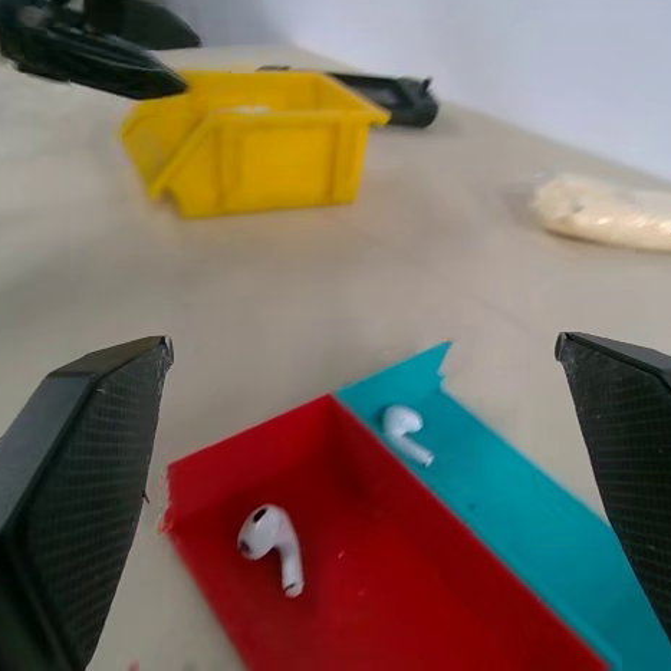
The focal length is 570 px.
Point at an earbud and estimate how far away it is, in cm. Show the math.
Location: (267, 530)
Endpoints: (247, 518), (302, 569)
Span in pixels = sqrt((302 - 247)**2 + (569 - 518)**2) = 75 px
Actual span ~ 2.7 cm
Distance from the camera = focal length * actual span / span in pixels = 570 * 2.7 / 75 = 20.5 cm
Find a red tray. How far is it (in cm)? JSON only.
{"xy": [405, 591], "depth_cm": 20.2}
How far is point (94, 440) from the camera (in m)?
0.07
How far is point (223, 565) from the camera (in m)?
0.20
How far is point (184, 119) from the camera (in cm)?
46.5
